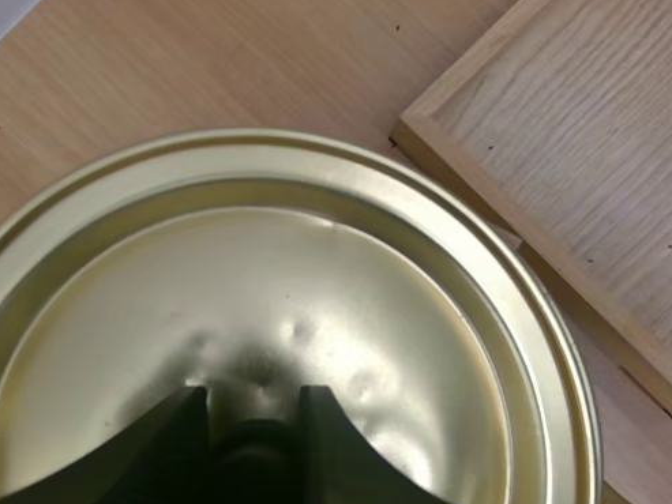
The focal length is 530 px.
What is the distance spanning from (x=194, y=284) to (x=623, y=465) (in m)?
0.185

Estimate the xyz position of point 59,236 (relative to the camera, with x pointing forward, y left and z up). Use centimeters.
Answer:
(13.0, 6.9, 0.4)

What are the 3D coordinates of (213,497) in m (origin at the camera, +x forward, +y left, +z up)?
(0.117, 0.028, -0.056)

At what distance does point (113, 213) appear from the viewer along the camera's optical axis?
0.436ft

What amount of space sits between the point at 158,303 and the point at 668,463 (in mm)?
206

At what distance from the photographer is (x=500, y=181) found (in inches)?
8.31

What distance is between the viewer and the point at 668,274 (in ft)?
0.688

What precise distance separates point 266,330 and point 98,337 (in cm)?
4.4

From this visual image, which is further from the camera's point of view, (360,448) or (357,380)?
(357,380)

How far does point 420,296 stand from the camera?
14.3 centimetres

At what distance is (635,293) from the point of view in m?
0.209

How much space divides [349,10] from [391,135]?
0.188 feet

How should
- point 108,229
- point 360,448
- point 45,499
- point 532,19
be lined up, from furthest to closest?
point 532,19 → point 108,229 → point 360,448 → point 45,499

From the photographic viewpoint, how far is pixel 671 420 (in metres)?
0.213

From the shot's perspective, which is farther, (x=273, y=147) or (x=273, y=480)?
(x=273, y=147)

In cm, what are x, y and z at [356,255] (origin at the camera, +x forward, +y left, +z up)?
(14.3, -0.5, -0.1)

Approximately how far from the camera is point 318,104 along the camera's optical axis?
22.1 cm

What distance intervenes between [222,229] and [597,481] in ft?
0.379

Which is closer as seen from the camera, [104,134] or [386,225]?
[386,225]

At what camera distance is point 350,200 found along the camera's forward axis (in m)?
0.139

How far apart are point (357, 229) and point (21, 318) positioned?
0.090m

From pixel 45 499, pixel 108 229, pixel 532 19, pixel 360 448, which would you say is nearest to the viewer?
pixel 45 499

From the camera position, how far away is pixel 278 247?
0.466 feet
